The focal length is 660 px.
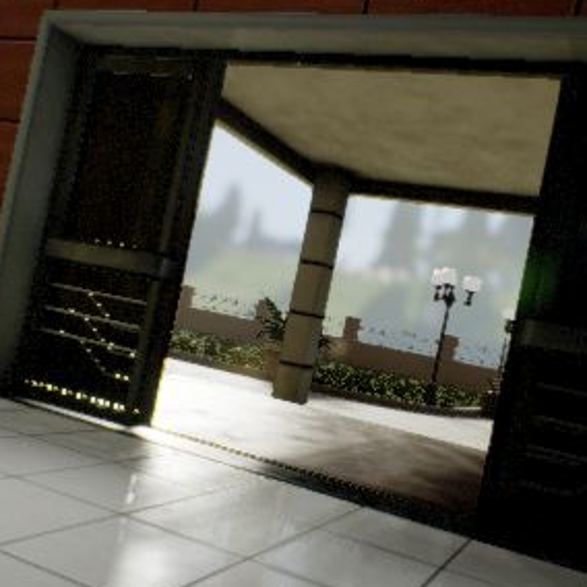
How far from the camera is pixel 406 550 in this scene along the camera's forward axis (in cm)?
238

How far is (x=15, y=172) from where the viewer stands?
419 centimetres

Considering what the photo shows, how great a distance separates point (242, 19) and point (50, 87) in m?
1.39

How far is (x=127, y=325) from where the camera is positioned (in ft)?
13.2

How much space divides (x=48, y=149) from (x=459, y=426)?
10364 mm

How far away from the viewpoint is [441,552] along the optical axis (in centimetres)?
242

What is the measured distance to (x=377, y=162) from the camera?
29.8 feet

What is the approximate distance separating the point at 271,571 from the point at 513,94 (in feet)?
16.6

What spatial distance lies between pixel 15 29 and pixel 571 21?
329cm

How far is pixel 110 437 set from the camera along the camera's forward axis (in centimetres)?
347

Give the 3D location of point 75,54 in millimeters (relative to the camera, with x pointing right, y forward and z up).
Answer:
(-1295, 4399, 1453)

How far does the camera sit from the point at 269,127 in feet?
28.4

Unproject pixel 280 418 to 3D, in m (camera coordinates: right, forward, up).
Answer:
(-0.07, 5.09, -0.98)

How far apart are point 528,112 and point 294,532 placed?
5057 mm

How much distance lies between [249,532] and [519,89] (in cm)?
478

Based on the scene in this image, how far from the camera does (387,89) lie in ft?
21.2

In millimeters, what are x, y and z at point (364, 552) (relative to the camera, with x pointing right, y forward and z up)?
(266, 2278, -925)

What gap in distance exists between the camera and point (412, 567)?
7.23 ft
